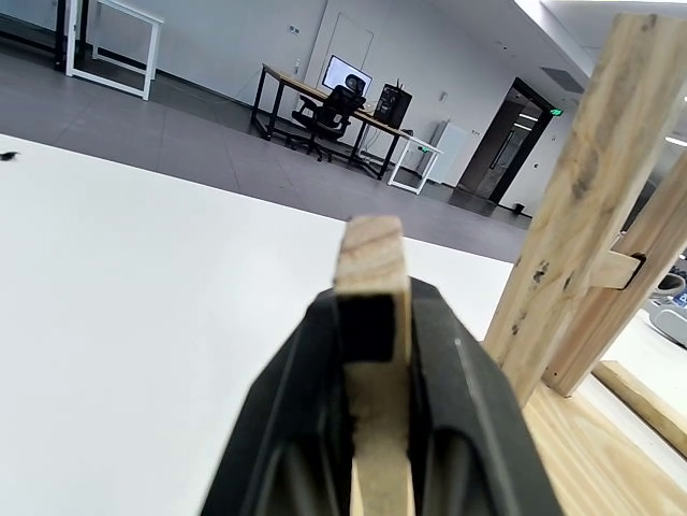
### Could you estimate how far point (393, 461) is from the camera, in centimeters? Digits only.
8

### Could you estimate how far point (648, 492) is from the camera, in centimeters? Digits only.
24

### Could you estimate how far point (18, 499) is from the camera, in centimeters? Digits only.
12

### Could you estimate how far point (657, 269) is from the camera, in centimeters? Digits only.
26

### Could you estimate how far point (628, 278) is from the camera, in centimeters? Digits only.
26

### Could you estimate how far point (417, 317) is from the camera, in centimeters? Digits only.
7

